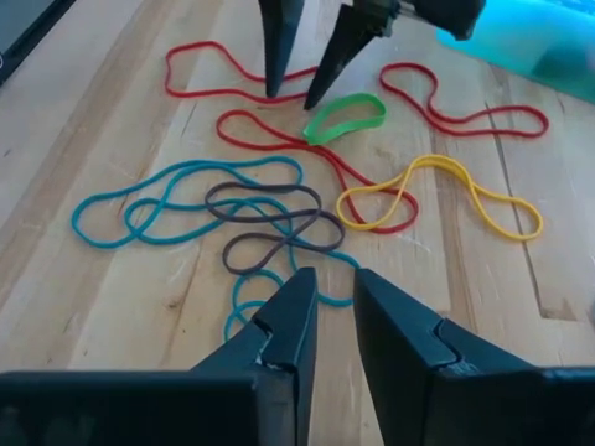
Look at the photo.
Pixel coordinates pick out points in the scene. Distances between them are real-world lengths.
**Question:** How far is point [130, 362] to point [521, 223]?
**Answer:** 0.216 meters.

**Question:** Farther one, point [254, 307] or point [129, 135]?
**Answer:** Point [129, 135].

**Question:** Work out how far point [548, 352] is from point [129, 135].
**Answer:** 0.272 meters.

**Question:** Need the camera-distance difference: point [521, 223] minus point [548, 352].
**Answer:** 0.043 meters.

**Question:** At what distance from the camera does point [130, 362] appear?
**Answer:** 0.184 meters.

**Question:** how far away is point [515, 266] from the camera in this shot
**Answer:** 0.209 meters.

